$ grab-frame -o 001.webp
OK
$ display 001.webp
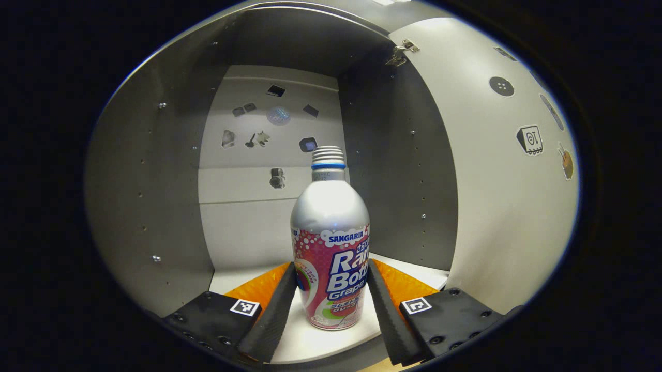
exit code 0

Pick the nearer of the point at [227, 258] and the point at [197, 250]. point at [197, 250]
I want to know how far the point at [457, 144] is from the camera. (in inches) 6.8
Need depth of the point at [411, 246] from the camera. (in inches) 10.3
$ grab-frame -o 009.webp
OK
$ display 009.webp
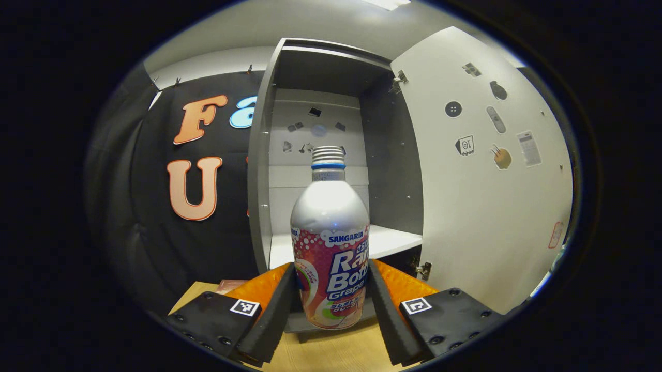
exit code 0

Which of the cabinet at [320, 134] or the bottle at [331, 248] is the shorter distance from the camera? bottle
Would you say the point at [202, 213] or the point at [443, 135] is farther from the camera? point at [202, 213]
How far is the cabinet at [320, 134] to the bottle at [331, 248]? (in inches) 21.4
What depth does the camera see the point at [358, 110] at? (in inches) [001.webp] 14.6
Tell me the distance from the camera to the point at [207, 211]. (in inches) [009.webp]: 21.9
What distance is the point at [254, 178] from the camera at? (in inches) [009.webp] 8.4
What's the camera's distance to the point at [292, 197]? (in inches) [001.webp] 13.3
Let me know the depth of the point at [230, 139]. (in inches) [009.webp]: 24.3
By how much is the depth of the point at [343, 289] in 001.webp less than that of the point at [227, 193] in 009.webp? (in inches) 19.5
